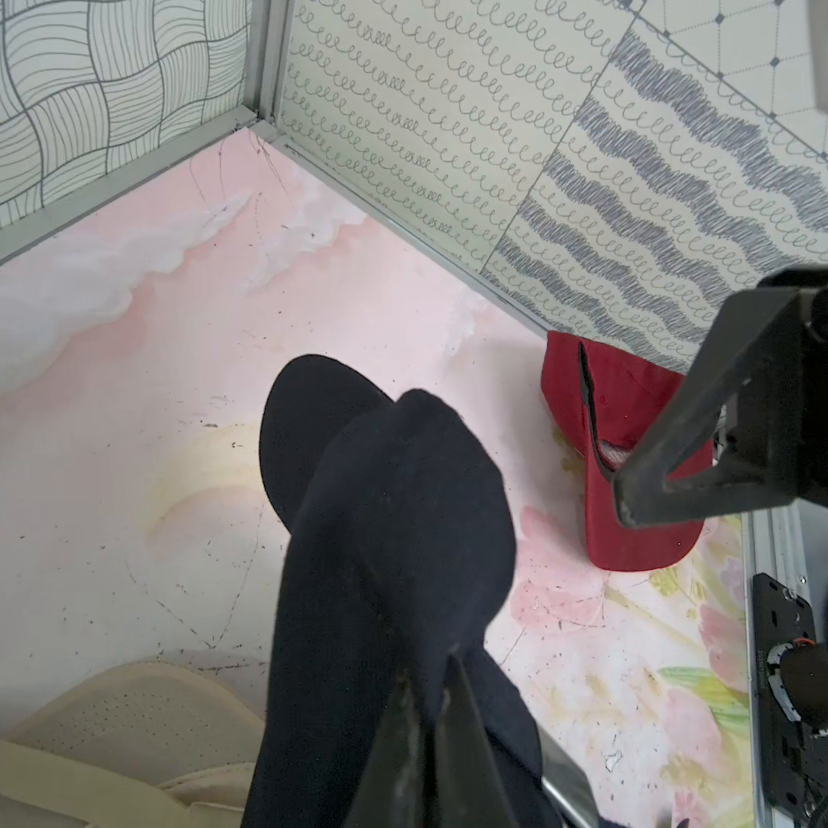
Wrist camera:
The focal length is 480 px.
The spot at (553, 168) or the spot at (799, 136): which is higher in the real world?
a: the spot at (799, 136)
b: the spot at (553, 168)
a
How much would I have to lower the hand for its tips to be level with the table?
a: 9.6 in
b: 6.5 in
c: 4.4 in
a
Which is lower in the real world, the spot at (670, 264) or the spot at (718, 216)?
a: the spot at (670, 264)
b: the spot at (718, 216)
a
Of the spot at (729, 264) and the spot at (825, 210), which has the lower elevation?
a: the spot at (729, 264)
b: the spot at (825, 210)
a
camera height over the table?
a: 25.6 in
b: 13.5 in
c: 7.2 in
b
